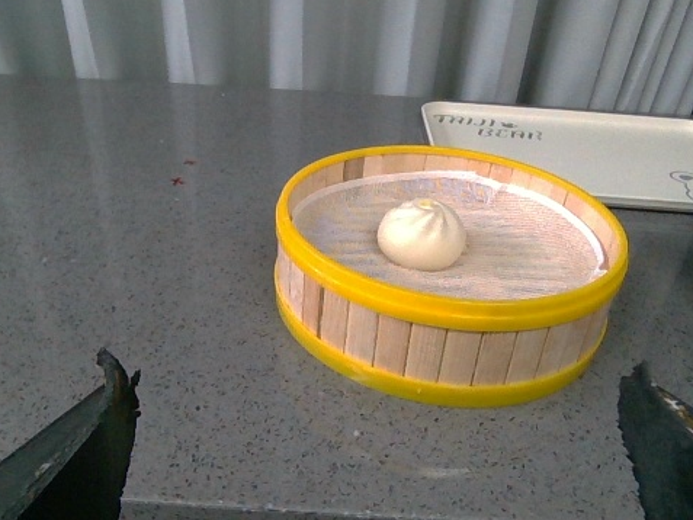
[request] What's the distance from my viewpoint to point (555, 51)?
[reply] From the viewpoint of this photo, point (555, 51) is 80.9 cm away.
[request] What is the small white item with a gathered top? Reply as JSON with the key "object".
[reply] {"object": "steamed bun"}
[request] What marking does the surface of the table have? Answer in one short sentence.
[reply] The gray tabletop is covered in small dark and light speckles.
[request] Could you estimate how far the yellow-rimmed steamer basket at (438, 337) is from the camera?
[reply] The distance between the lens and the yellow-rimmed steamer basket at (438, 337) is 29.6 cm.
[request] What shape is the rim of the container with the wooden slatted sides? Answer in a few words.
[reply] Round, like a circle.
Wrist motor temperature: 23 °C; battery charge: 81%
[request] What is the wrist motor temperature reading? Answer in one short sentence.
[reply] The wrist motor temperature is 23 °C.
